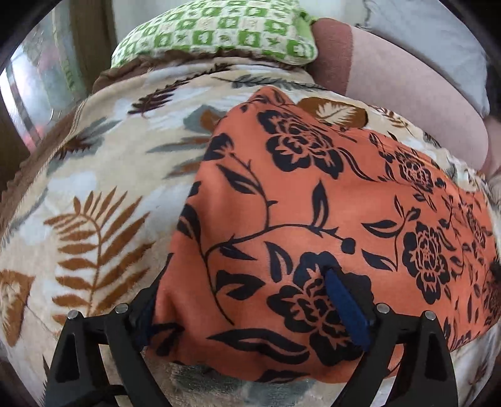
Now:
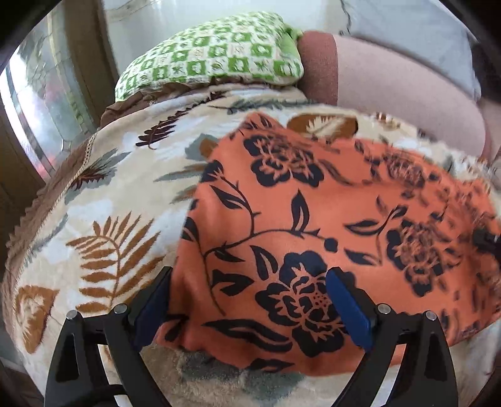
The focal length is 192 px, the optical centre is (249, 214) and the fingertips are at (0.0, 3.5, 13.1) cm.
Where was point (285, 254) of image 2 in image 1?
[302, 253]
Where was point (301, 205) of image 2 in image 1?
[322, 197]
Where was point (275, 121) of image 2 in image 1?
[288, 99]
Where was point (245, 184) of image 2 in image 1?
[259, 165]
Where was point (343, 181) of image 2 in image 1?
[361, 175]
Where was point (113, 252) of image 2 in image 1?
[93, 235]
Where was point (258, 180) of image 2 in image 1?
[274, 162]
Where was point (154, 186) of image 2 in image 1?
[145, 159]
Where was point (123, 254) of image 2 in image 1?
[104, 237]
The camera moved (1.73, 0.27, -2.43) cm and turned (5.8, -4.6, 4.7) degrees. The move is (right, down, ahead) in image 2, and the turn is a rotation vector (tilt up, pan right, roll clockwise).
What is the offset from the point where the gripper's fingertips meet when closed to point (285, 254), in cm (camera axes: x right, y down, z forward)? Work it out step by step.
Same point in image 1: (302, 253)
Lens distortion: small
With the camera's turn undone = (302, 253) rotated by (-5.8, 4.6, -4.7) degrees = (325, 270)
Shift in x = 325 - 285 = 40 px
Pixels from centre = 325 - 249 = 76 px
Depth = (focal length · move right - pixels from centre · move ahead) / shift = (192 · 1.73 - 76 · (-2.43)) / 40 = (332.16 - (-184.68)) / 40 = 516.84 / 40 = 12.9 cm
Right of the camera = (x - centre x) · depth / focal length = (285 - 249) · 12.9 / 192 = 2.4 cm
Down from the camera = (y - centre y) · depth / focal length = (254 - 214) · 12.9 / 192 = 2.7 cm
From the fingertips = (right, down, depth) - fingertips = (2.4, 2.7, 12.9) - (0.0, 3.5, 13.1) = (2.4, -0.8, -0.2) cm
Between the fingers? maybe
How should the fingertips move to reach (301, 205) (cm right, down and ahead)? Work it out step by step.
Same point in image 1: (322, 197)
Lens distortion: small
With the camera's turn undone = (322, 197) rotated by (-5.8, 4.6, -4.7) degrees = (339, 209)
Shift in x = 339 - 301 = 38 px
Pixels from centre = 339 - 249 = 90 px
Depth = (focal length · move right - pixels from centre · move ahead) / shift = (192 · 1.73 - 90 · (-2.43)) / 38 = (332.16 - (-218.7)) / 38 = 550.86 / 38 = 14.5 cm
Right of the camera = (x - centre x) · depth / focal length = (301 - 249) · 14.5 / 192 = 3.9 cm
Down from the camera = (y - centre y) · depth / focal length = (205 - 214) · 14.5 / 192 = -0.7 cm
From the fingertips = (right, down, depth) - fingertips = (3.9, -0.7, 14.5) - (0.0, 3.5, 13.1) = (3.9, -4.2, 1.4) cm
Between the fingers? no
